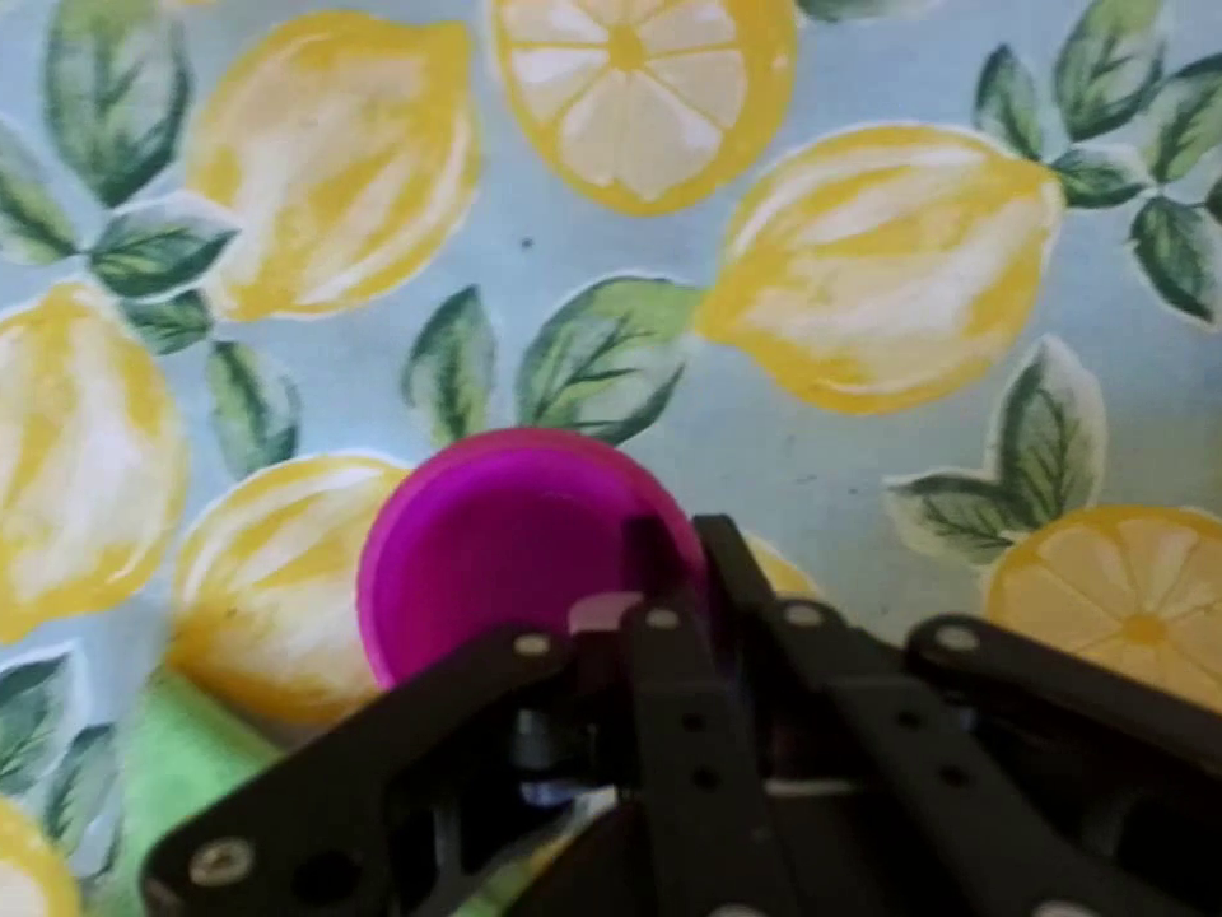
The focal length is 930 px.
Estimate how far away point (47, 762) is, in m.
0.244
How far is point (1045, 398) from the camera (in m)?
0.235
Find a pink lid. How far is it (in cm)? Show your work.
Pixel: (486, 548)
Edge pixels: (356, 584), (671, 496)
Size in the image = sqrt((671 - 356)**2 + (584 - 496)**2) = 327 px
True size ~ 5.8 cm
Distance from the camera = focal length * true size / size in the image = 930 * 5.8 / 327 = 16.5 cm
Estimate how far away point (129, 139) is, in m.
0.230
